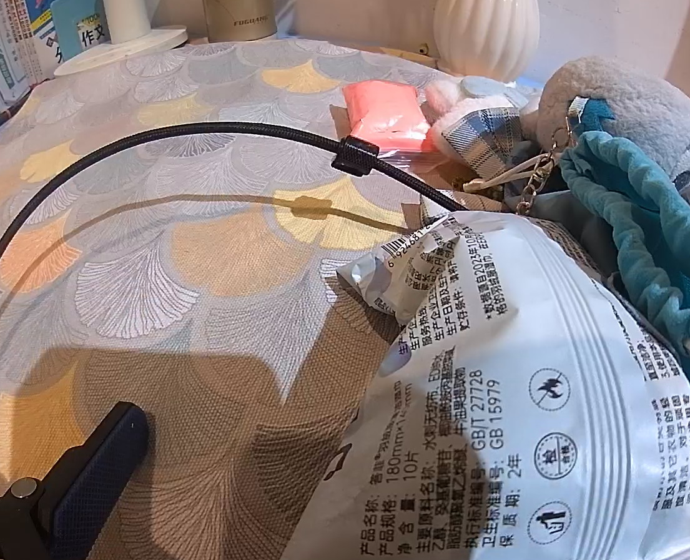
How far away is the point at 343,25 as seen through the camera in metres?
0.36

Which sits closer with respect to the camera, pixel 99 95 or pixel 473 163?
pixel 473 163

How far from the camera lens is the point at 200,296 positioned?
13.3cm

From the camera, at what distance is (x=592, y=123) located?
9.6 centimetres

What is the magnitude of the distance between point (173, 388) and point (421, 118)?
0.17 meters

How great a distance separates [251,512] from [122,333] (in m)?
0.08

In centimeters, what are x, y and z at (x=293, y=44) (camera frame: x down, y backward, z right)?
(-20.2, -28.2, -3.9)

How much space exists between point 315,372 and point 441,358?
59 mm

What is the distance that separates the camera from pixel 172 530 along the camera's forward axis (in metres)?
0.08

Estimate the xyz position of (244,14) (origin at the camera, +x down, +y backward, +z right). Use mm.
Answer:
(-256, -293, -88)

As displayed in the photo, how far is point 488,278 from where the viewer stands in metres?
0.08

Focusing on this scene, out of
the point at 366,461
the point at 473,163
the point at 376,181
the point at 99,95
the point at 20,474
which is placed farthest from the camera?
the point at 99,95

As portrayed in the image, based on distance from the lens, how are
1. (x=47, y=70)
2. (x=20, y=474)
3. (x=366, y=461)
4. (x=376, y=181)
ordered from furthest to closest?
1. (x=47, y=70)
2. (x=376, y=181)
3. (x=20, y=474)
4. (x=366, y=461)

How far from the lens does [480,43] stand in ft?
0.82

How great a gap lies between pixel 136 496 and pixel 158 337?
0.182ft

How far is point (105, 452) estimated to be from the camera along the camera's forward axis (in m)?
0.07

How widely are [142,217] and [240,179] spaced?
1.99 inches

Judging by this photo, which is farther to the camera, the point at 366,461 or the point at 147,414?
the point at 147,414

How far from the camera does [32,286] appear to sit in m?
0.13

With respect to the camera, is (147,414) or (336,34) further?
(336,34)

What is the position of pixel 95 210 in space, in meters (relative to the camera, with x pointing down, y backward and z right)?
(-0.036, -0.159, -0.123)

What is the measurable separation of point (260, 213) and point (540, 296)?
12.5 cm

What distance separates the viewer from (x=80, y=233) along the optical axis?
0.490 feet
